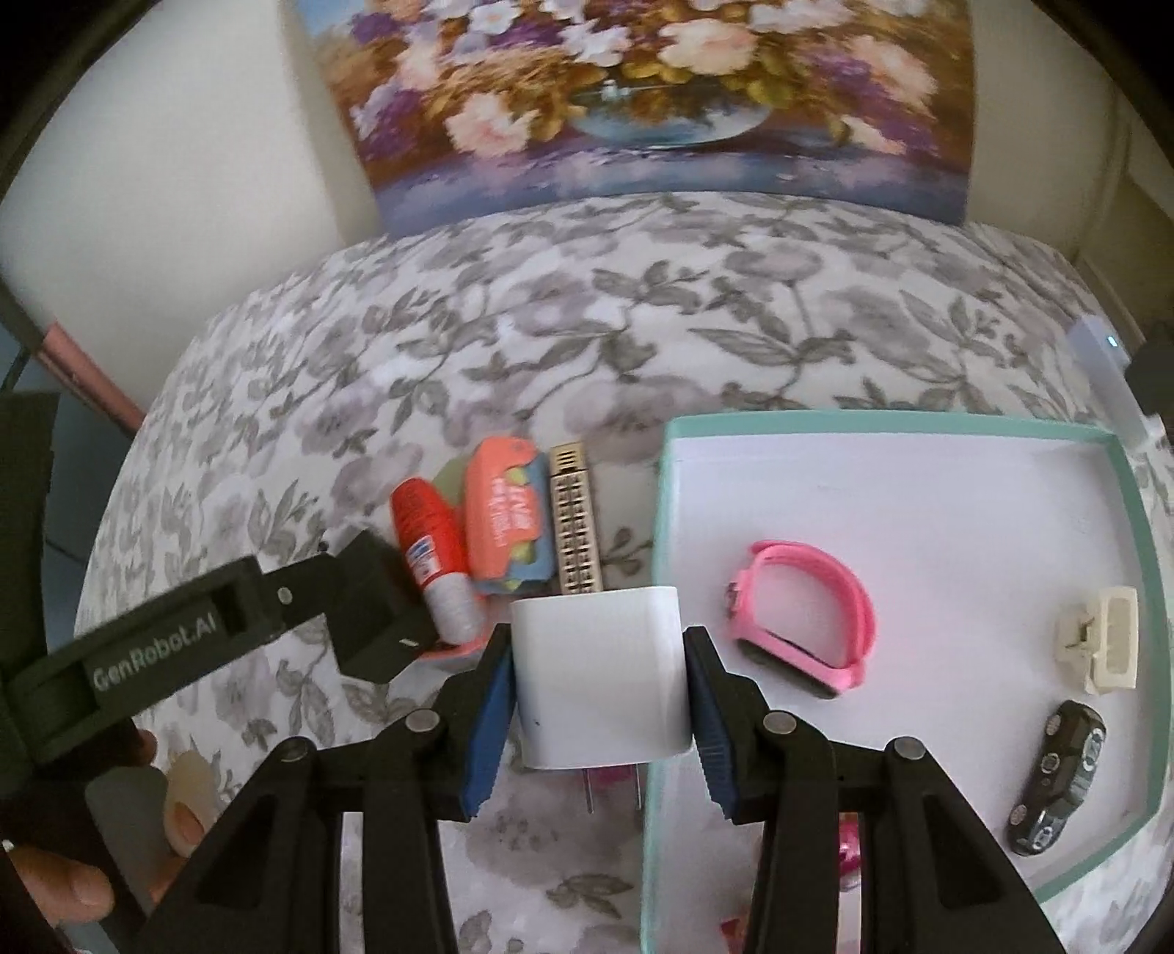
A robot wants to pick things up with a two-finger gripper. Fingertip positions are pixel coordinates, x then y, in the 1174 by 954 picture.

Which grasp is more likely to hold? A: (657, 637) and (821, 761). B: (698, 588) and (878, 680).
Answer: B

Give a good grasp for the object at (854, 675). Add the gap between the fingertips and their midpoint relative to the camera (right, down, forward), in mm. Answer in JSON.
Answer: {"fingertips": [[754, 693], [839, 545]], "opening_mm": 71, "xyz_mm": [82, 39, 162]}

